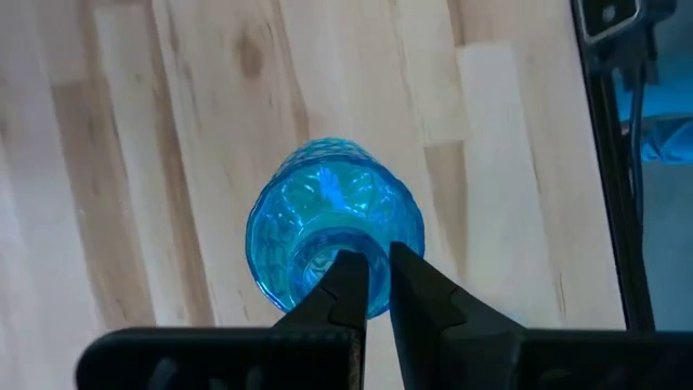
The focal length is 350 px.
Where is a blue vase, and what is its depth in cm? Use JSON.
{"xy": [336, 205], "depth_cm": 11.6}
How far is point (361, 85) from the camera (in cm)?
26.8
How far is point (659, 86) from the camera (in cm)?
24.0
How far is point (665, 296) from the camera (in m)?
0.28
